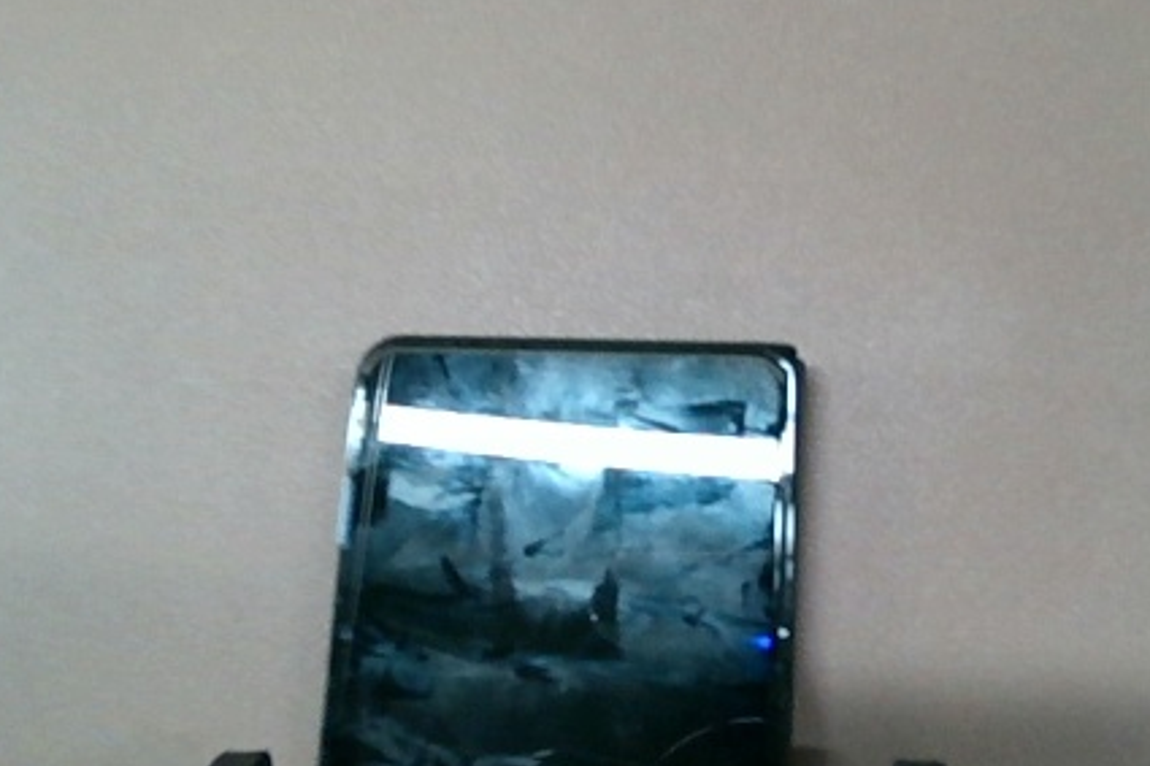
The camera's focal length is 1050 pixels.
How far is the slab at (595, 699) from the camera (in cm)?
16.6
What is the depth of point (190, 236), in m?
0.19
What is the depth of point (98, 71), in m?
0.20
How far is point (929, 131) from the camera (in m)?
0.18
